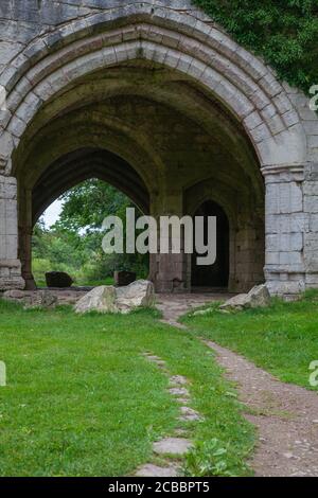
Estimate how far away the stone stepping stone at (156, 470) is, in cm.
324.2
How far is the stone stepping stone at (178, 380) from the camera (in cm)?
545.3
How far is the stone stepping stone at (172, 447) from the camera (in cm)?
363.3
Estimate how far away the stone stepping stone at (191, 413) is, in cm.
433.2
